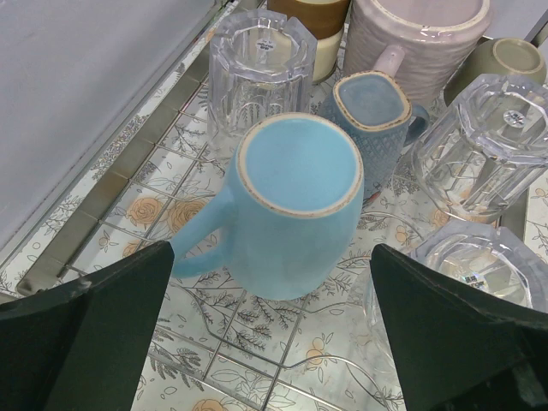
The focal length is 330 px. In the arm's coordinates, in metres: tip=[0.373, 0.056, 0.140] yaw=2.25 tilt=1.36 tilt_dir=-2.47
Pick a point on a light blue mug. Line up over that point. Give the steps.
Light blue mug: at (286, 209)
Spot straight below the gripper: (267, 252)
Error right in the image ≈ 0.007 m
Error up in the image ≈ 0.011 m
Image right, in the arm's axes = (cos(yaw), sin(yaw)) = (cos(2.25), sin(2.25)) = (-0.628, 0.778)
Image up, in the arm's axes = (-sin(yaw), cos(yaw)) = (-0.778, -0.628)
Move = error right * image right + error up * image up = 0.007 * (-0.628, 0.778) + 0.011 * (-0.778, -0.628) = (-0.013, -0.001) m
Goal = tip + move = (0.373, 0.056) + (-0.013, -0.001) = (0.360, 0.055) m
Distance to move = sqrt((-0.013)^2 + (-0.001)^2) = 0.013 m
Lined up to begin with (within 0.02 m)? 0.013 < 0.02, so yes
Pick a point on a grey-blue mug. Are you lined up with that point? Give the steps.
Grey-blue mug: at (368, 104)
Spot straight below the gripper: (267, 252)
Error right in the image ≈ 0.056 m
Error up in the image ≈ 0.087 m
Image right, in the arm's axes = (cos(yaw), sin(yaw)) = (cos(2.25), sin(2.25)) = (-0.628, 0.778)
Image up, in the arm's axes = (-sin(yaw), cos(yaw)) = (-0.778, -0.628)
Move = error right * image right + error up * image up = 0.056 * (-0.628, 0.778) + 0.087 * (-0.778, -0.628) = (-0.103, -0.011) m
Goal = tip + move = (0.373, 0.056) + (-0.103, -0.011) = (0.270, 0.045) m
Distance to move = sqrt((-0.103)^2 + (-0.011)^2) = 0.104 m
Lined up (within 0.02 m)? 0.104 >= 0.02, so no
